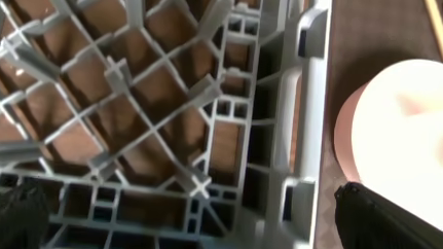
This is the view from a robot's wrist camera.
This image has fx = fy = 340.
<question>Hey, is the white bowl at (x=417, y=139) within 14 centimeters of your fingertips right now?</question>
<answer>No</answer>
